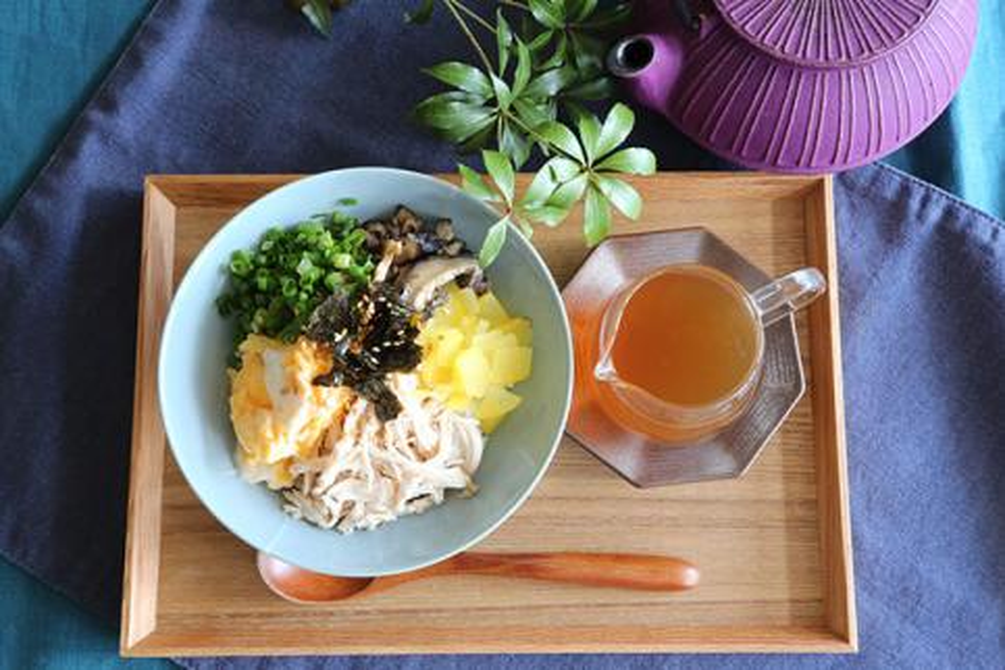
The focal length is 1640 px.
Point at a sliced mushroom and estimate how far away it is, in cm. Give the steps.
Position in the image: (433, 277)
Opposite edges: (402, 294), (473, 259)
Apparent size = √((473 - 402)² + (294 - 259)²) = 79 px
True size ≈ 3.6 cm
Depth = focal length × true size / apparent size = 1640 × 3.6 / 79 = 74.7 cm
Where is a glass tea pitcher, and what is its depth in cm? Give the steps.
Position in the image: (689, 348)
Opposite edges: (604, 404), (814, 269)
Apparent size = √((814 - 604)² + (404 - 269)²) = 250 px
True size ≈ 11.6 cm
Depth = focal length × true size / apparent size = 1640 × 11.6 / 250 = 76.1 cm
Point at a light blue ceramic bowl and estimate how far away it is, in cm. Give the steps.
Position in the image: (209, 385)
Opposite edges: (159, 385), (571, 381)
Apparent size = √((571 - 159)² + (385 - 381)²) = 412 px
True size ≈ 18.8 cm
Depth = focal length × true size / apparent size = 1640 × 18.8 / 412 = 74.8 cm
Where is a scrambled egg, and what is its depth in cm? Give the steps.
Position in the image: (281, 406)
Opposite edges: (269, 485), (290, 344)
Apparent size = √((290 - 269)² + (485 - 344)²) = 143 px
True size ≈ 6.3 cm
Depth = focal length × true size / apparent size = 1640 × 6.3 / 143 = 72.3 cm
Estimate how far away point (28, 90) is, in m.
0.854
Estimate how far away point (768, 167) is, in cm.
78.3
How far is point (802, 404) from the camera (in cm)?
79.8
